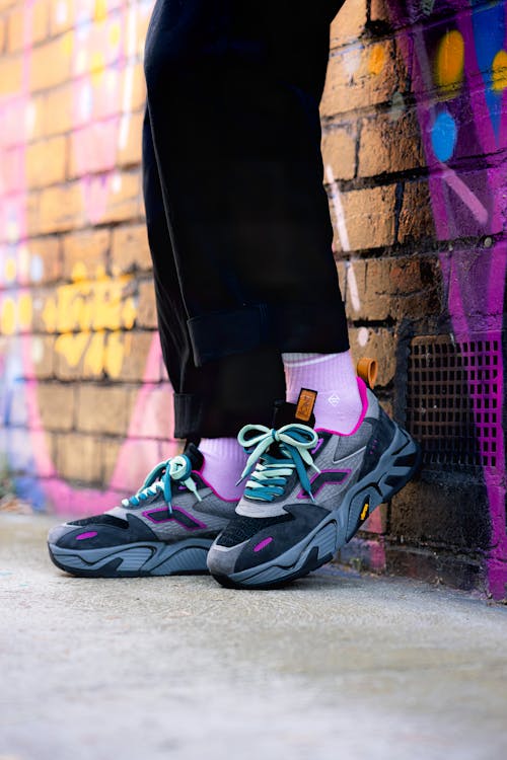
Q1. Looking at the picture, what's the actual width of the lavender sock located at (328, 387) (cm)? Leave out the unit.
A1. 8

